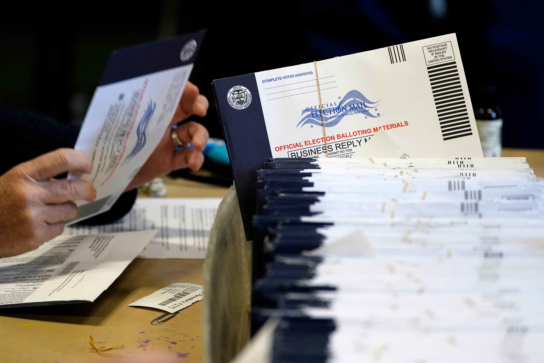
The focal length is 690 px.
What is the true length of the official election mail envelope located at [347, 108], not its size in pixels?
Answer:
23.1 cm
how far is it the white paper scrap located at [172, 297] to the blurred container located at [488, 122]
Answer:
55.8 cm
